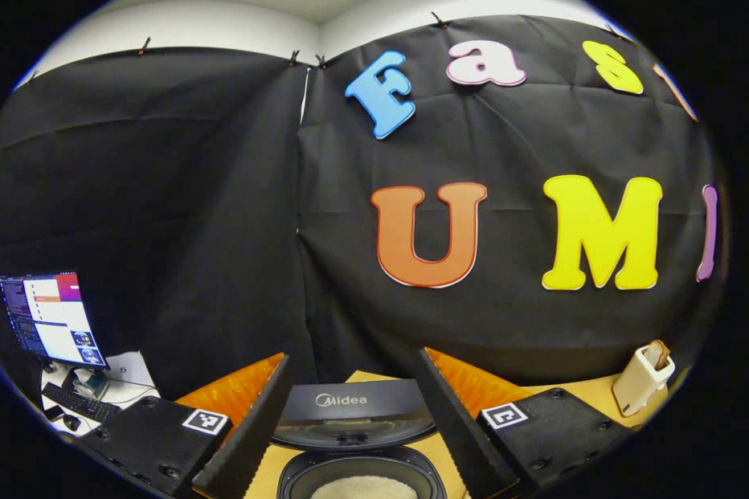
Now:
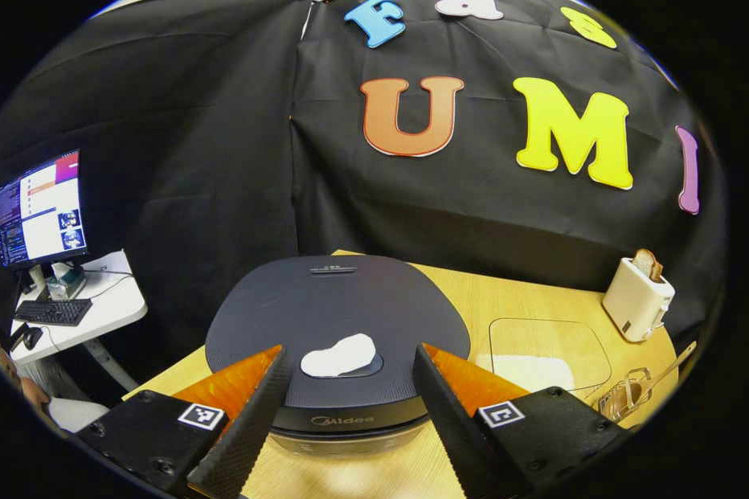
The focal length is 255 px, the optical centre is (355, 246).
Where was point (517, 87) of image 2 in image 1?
[547, 192]
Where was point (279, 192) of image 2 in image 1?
[292, 311]
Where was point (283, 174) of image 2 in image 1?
[295, 293]
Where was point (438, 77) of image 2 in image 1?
[457, 183]
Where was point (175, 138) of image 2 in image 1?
[177, 255]
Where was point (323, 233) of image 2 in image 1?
[341, 354]
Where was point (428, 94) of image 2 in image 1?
[447, 208]
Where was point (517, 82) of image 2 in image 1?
[548, 185]
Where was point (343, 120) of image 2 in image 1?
[355, 239]
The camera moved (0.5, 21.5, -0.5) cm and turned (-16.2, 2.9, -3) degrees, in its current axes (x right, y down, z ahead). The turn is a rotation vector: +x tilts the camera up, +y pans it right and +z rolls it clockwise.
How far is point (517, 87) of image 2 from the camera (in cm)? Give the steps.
Same point in image 1: (547, 192)
Lens distortion: too large to triangulate
Estimated depth ≈ 40.6 cm
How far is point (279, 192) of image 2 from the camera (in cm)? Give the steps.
Same point in image 1: (292, 311)
Lens distortion: too large to triangulate
Estimated depth ≈ 84.9 cm
